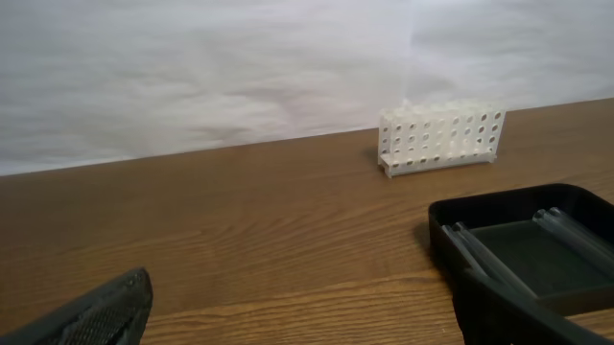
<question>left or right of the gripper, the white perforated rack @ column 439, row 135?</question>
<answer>right</answer>
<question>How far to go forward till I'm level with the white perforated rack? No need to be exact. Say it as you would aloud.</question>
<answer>three hundred seventy-seven millimetres</answer>
